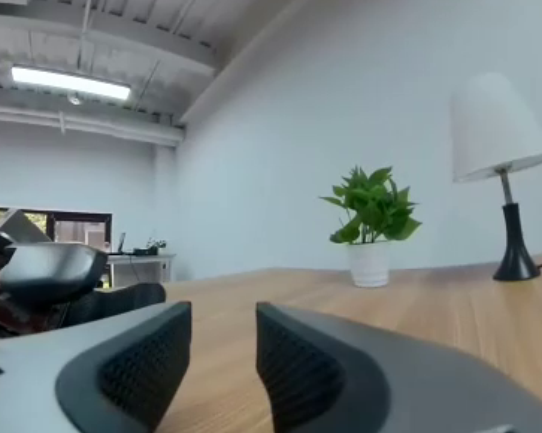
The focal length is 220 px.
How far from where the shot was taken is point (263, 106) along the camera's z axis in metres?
1.762

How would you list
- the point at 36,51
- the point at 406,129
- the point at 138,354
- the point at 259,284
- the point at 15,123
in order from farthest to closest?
the point at 15,123 > the point at 36,51 > the point at 406,129 > the point at 259,284 > the point at 138,354

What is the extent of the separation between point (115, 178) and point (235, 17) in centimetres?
266.7

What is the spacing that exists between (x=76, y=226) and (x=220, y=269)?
2.226 metres

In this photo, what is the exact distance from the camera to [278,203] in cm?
167.1

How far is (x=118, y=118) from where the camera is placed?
2.413 m

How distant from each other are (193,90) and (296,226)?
7.892 ft

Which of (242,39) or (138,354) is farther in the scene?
(242,39)

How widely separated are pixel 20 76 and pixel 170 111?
7.285 ft

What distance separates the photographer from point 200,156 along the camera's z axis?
2.528 meters

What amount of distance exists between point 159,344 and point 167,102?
11.910 feet

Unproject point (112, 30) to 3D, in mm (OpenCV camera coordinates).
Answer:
(-1365, -1719, 1315)

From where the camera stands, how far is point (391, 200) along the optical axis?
1.695 feet

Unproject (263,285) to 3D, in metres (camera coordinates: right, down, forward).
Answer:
(-0.017, 0.193, 0.624)

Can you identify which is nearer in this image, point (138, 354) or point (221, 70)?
point (138, 354)

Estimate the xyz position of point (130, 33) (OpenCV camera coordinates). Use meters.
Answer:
(-1.242, -1.742, 1.441)

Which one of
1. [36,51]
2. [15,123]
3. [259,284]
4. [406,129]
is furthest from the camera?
[15,123]

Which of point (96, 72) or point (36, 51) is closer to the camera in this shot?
point (36, 51)

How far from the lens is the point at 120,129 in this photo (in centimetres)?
245.5

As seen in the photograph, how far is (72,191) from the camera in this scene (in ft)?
7.611

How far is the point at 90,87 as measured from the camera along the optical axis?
1521mm

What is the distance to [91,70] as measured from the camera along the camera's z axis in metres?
1.859

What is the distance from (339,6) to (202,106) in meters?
1.940
